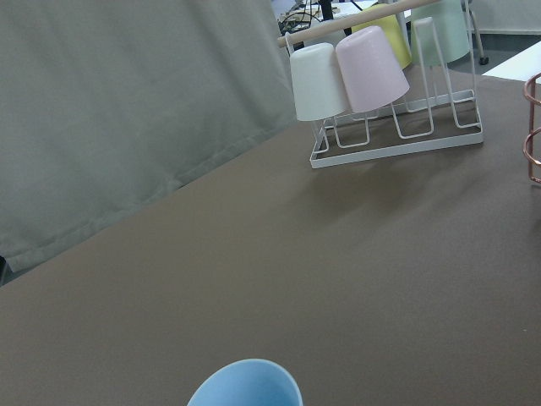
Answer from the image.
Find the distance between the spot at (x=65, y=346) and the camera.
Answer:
0.462 m
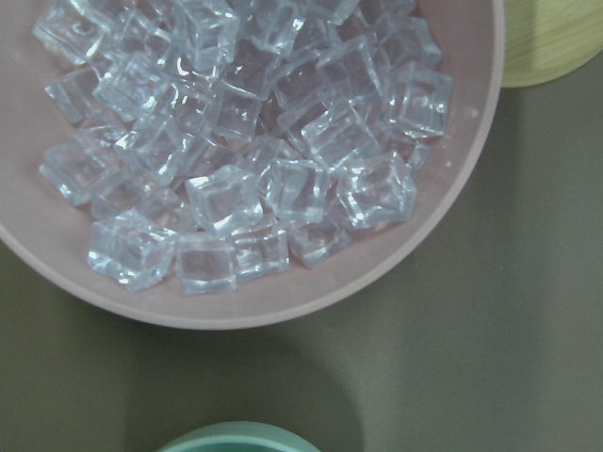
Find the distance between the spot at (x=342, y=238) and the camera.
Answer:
0.180 m
